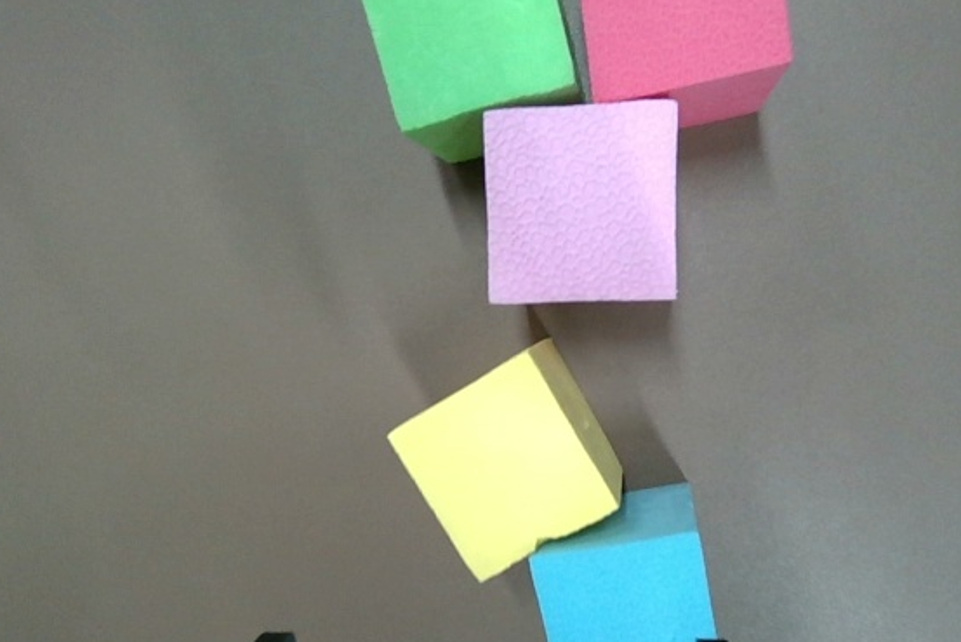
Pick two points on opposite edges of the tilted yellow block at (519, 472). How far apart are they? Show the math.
Real span ~ 6.1 cm
Opposite edges: (467, 386), (558, 538)
Apparent span = sqrt((558 - 467)**2 + (538 - 386)**2) = 177 px
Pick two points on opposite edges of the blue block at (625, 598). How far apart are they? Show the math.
Real span ~ 5.9 cm
Opposite edges: (540, 615), (707, 582)
Apparent span = sqrt((707 - 540)**2 + (615 - 582)**2) = 170 px
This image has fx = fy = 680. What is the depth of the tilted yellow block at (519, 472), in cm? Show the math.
Depth = focal length * real span / apparent span = 680 * 6.1 / 177 = 23.4 cm
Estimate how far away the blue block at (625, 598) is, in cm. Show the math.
Depth = focal length * real span / apparent span = 680 * 5.9 / 170 = 23.6 cm
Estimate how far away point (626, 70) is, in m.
0.204
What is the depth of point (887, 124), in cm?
24.8
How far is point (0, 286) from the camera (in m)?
0.314
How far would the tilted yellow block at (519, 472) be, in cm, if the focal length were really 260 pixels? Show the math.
Depth = focal length * real span / apparent span = 260 * 6.1 / 177 = 9.0 cm
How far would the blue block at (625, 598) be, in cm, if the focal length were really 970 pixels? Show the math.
Depth = focal length * real span / apparent span = 970 * 5.9 / 170 = 33.7 cm
